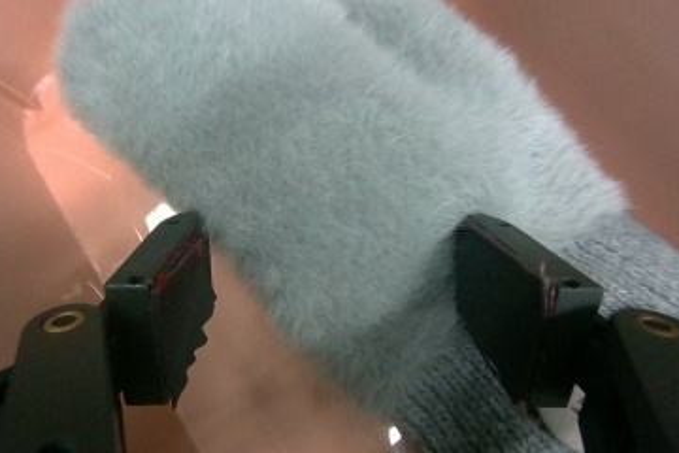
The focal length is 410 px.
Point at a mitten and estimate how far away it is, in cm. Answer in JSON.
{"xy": [319, 142], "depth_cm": 9.0}
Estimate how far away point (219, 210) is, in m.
0.091
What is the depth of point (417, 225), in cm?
8.9
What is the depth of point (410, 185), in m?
0.089
